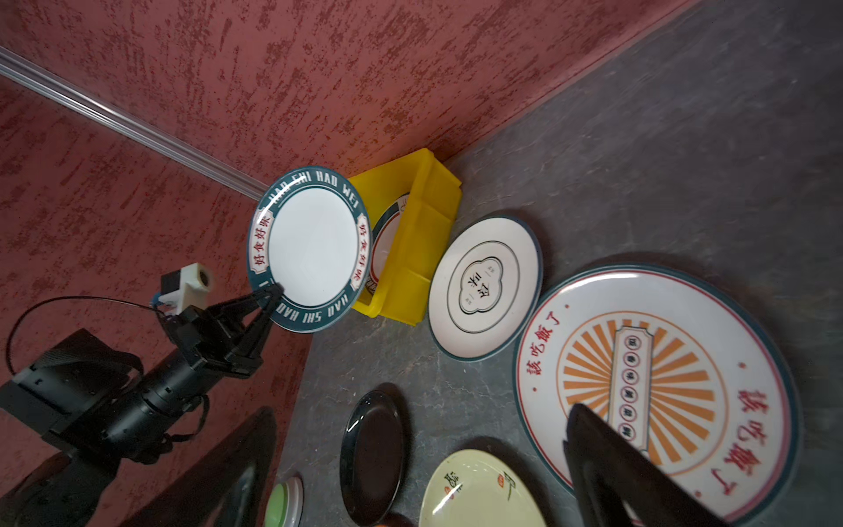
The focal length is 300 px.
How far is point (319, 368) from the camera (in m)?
0.658
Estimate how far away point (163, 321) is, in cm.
33.2
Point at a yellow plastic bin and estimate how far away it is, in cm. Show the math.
Position in the image: (402, 279)
Endpoints: (404, 156), (409, 324)
Size in the image = sqrt((409 - 404)^2 + (324 - 156)^2) = 168 px
True size ≈ 25.3 cm
Depth = focal length * true size / size in the image = 300 * 25.3 / 168 = 45.2 cm
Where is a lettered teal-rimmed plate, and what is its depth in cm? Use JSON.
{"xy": [308, 249], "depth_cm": 36.4}
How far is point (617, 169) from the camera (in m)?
0.312
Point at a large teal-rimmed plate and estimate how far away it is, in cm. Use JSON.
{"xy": [639, 344], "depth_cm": 24.0}
